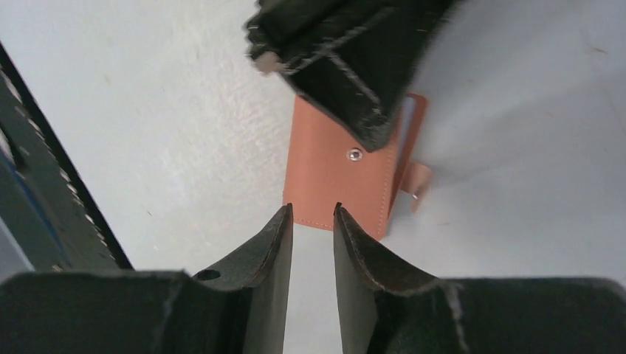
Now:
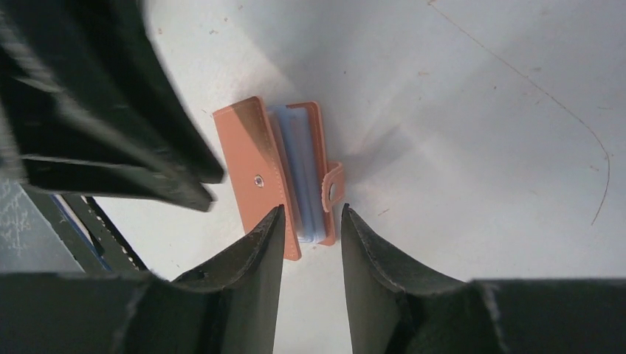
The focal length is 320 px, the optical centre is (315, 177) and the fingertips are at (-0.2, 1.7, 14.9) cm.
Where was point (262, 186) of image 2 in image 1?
[356, 161]
